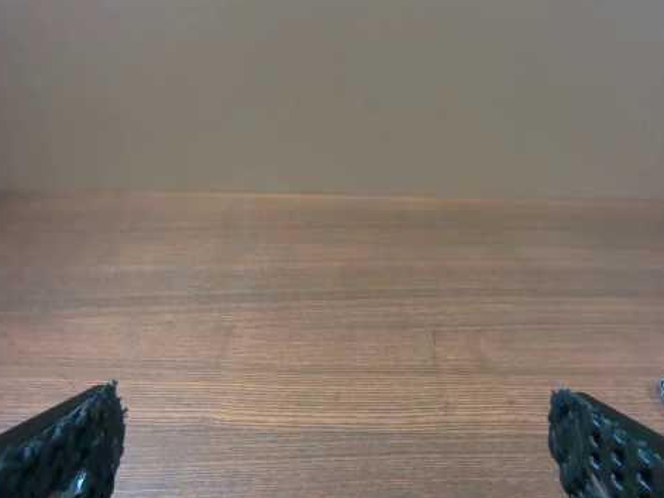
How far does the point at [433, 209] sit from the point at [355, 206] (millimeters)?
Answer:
Approximately 101 mm.
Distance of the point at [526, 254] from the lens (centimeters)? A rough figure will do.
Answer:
The point at [526, 254] sits about 49 cm away.
